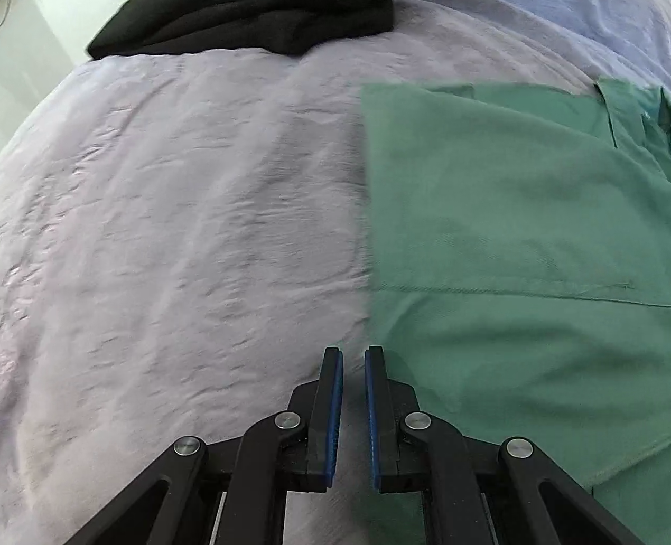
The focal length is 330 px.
Can you tell how far the bed at <167, 229> is from the camera? Answer: 17.2 cm
Please tell me the depth of the point at <355, 464> as seen from the camera. Answer: 11.2 cm
What's the camera depth reading for the point at <521, 97>? Answer: 17.4 cm
From the camera, how far is the point at <394, 315>? Answer: 13.3 cm
Is the camera more than 30 cm away from the point at <386, 189>? (yes/no) Answer: No
Distance of the point at <160, 366> from the lens? Answer: 14.2 cm
closer one? the point at <217, 384> / the point at <336, 29> Answer: The point at <217, 384>
